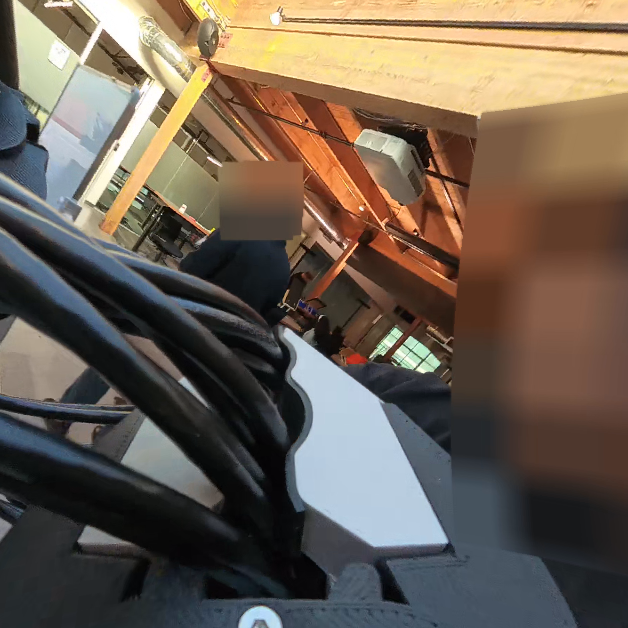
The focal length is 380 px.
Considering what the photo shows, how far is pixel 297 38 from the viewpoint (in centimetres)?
450.7

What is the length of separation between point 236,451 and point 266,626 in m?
0.03

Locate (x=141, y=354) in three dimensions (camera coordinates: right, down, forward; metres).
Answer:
(-0.032, 0.008, 0.065)

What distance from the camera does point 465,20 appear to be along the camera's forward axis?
319.2 cm

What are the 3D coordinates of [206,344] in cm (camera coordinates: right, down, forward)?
(-2.1, 0.7, 6.9)

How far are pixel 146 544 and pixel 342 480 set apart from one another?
3.8 centimetres

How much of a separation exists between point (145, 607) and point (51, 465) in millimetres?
24

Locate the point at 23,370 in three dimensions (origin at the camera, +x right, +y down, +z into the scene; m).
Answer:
(-1.673, 0.339, 1.958)

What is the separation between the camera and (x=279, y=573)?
0.07 meters

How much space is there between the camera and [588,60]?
2567mm

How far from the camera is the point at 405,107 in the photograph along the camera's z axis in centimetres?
333.9

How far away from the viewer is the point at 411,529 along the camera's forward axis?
0.210 ft

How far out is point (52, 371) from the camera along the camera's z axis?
6.938 ft

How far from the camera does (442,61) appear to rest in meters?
3.20

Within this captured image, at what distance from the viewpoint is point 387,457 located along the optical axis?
0.259 feet
